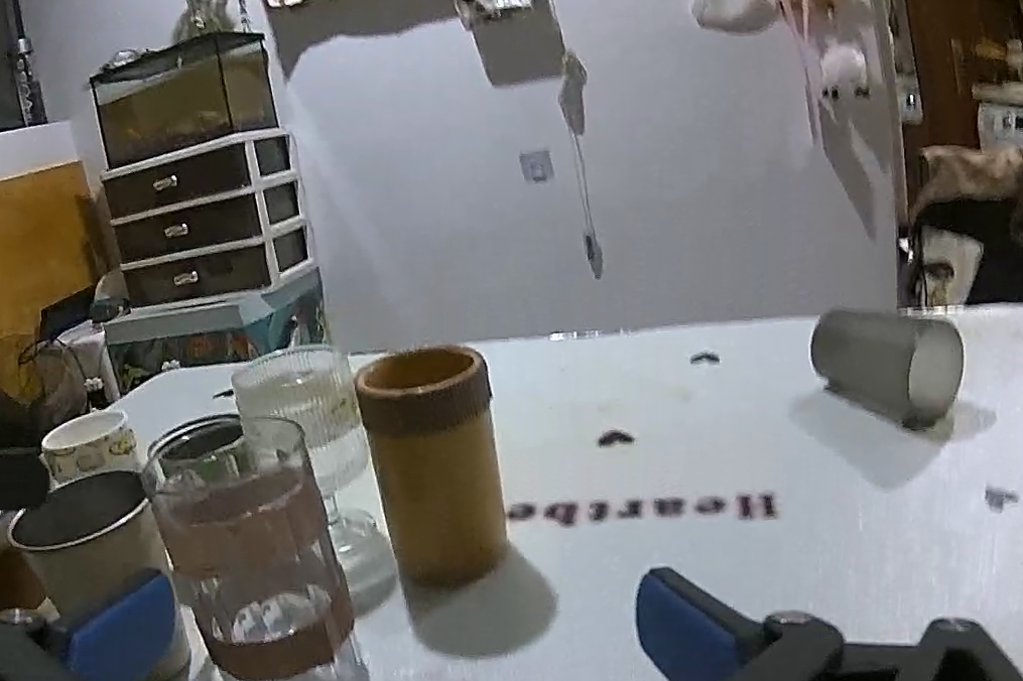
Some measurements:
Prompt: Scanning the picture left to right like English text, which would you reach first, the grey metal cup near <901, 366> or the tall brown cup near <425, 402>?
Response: The tall brown cup.

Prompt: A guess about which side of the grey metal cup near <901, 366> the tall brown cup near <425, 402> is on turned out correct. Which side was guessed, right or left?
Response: Left.

